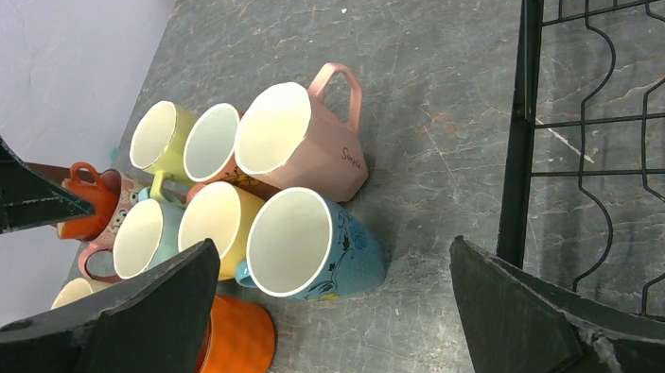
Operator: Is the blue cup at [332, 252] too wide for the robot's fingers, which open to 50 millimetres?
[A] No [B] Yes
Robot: B
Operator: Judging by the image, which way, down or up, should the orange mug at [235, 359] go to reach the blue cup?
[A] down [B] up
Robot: B
